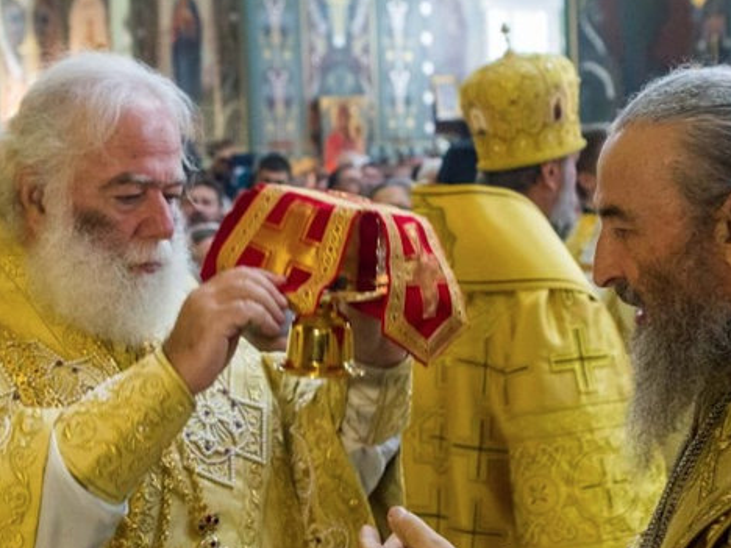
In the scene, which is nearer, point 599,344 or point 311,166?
point 599,344

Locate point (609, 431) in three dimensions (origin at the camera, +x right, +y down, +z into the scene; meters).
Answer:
(0.68, 0.44, 3.95)

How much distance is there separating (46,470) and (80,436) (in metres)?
0.08

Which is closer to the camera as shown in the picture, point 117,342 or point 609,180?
point 609,180

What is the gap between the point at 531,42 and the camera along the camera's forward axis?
2362 cm

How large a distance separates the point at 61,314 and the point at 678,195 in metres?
1.20

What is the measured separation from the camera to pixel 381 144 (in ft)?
65.4

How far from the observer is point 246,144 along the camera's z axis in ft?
61.2

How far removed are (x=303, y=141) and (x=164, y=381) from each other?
1693 cm

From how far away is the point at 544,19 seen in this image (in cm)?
2376

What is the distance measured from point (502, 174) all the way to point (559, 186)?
19 cm

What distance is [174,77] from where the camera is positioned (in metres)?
19.4

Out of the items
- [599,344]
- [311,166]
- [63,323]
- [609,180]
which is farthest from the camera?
[311,166]

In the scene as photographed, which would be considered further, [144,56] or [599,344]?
[144,56]

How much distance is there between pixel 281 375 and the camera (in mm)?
2995

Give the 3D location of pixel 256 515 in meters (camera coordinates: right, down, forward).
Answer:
(-0.21, 0.48, 2.81)

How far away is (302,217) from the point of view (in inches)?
96.7

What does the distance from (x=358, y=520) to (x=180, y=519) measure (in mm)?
379

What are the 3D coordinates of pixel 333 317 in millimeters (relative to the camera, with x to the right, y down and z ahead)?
(-54, 74, 2397)

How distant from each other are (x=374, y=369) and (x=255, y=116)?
16.1 meters

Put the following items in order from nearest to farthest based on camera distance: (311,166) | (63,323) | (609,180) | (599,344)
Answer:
(609,180)
(63,323)
(599,344)
(311,166)

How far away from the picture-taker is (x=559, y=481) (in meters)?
3.86

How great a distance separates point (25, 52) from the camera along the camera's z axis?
66.7ft
